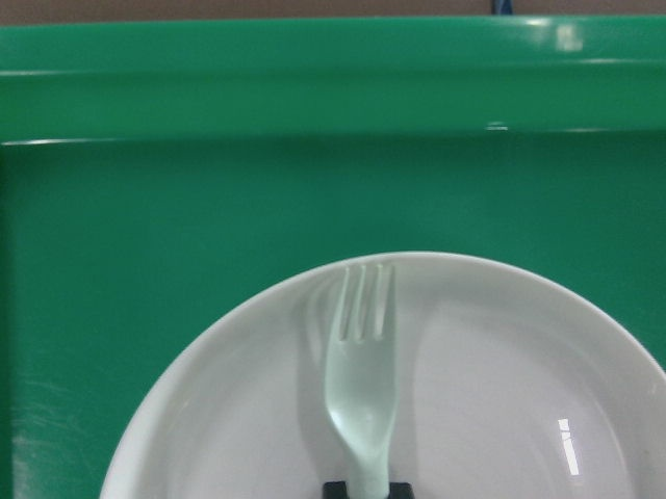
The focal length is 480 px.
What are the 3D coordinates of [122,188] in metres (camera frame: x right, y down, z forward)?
(-0.067, -0.020, 0.154)

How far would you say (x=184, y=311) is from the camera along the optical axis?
155mm

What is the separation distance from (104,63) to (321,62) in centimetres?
5.5

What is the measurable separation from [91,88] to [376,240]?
3.64 inches

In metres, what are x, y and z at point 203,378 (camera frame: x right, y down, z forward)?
(-0.038, 0.037, 0.140)

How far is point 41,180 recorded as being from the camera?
0.154 meters

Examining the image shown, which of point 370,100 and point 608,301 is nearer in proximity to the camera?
point 370,100

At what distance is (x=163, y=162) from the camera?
0.155 m

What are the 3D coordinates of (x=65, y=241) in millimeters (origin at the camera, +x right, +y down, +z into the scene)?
(-86, -3, 154)

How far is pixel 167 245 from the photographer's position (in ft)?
0.509

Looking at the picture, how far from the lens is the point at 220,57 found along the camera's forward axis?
124mm

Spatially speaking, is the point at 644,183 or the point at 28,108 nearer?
the point at 28,108

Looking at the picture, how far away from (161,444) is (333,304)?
0.064 metres

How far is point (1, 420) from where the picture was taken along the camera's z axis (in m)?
0.153

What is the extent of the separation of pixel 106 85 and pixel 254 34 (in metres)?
0.042

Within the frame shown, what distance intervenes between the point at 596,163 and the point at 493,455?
100 mm

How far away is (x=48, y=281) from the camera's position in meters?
0.154

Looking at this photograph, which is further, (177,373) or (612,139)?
(612,139)

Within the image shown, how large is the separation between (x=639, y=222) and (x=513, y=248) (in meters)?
0.043

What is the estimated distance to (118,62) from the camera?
123mm

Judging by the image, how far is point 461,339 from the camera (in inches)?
5.96
